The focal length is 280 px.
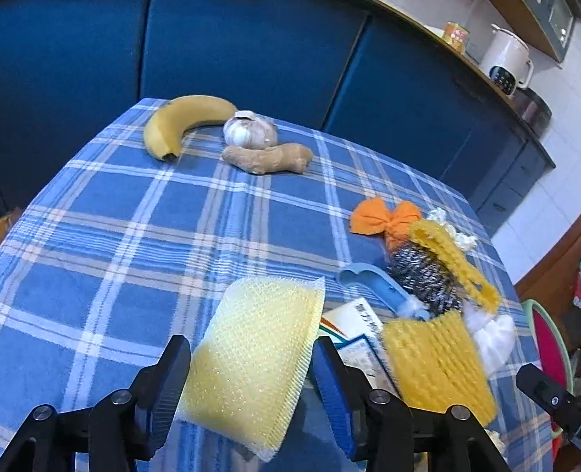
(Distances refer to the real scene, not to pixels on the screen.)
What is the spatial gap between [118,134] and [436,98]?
27.08 inches

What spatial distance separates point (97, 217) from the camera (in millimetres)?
166

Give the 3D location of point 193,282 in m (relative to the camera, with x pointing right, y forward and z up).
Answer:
(-0.057, 0.158, -0.027)

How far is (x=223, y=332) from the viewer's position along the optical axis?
0.120 meters

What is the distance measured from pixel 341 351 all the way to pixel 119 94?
0.524 metres

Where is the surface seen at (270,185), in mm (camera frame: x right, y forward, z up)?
(-17, 251, 46)

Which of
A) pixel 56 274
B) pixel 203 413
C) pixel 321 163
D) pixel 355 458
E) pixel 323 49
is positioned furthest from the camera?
pixel 323 49

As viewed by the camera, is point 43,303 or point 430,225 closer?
point 43,303

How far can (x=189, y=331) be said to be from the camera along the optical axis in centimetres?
13.6

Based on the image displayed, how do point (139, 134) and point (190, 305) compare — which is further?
point (139, 134)

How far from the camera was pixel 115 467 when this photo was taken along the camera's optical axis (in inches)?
1.46

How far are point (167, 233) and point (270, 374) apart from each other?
11.9cm

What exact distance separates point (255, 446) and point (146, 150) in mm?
257

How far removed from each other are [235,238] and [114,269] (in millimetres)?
84

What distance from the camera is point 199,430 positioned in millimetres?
102

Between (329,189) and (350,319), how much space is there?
0.512 ft

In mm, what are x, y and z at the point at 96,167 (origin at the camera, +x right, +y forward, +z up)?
(-166, 200, 66)

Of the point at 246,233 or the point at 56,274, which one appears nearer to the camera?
the point at 56,274

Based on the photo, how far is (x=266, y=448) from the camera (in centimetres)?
8.8

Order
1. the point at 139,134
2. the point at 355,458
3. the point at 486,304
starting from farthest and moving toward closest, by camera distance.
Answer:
the point at 139,134
the point at 486,304
the point at 355,458

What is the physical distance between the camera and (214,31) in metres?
0.377

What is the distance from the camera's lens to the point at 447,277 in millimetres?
183

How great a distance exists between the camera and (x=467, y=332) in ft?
0.546
